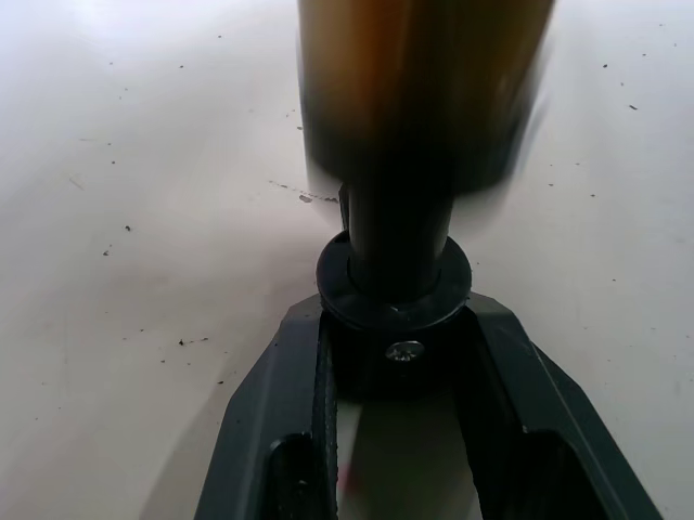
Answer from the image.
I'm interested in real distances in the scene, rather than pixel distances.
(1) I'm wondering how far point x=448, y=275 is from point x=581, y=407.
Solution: As the crow flies, point x=581, y=407 to point x=448, y=275 is 0.030 m.
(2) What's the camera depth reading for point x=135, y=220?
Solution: Seen from the camera, point x=135, y=220 lies at a depth of 0.134 m.
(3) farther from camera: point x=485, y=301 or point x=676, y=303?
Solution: Between point x=485, y=301 and point x=676, y=303, the object deeper in the scene is point x=676, y=303.
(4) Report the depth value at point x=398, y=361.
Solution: Point x=398, y=361 has a depth from the camera of 0.079 m.
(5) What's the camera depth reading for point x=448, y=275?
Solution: The depth of point x=448, y=275 is 0.079 m.
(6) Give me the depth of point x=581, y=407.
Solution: The camera is separated from point x=581, y=407 by 0.063 m.
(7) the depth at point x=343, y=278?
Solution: Looking through the camera, point x=343, y=278 is about 0.080 m away.
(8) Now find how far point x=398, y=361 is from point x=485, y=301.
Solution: The direct distance between point x=485, y=301 and point x=398, y=361 works out to 0.020 m.
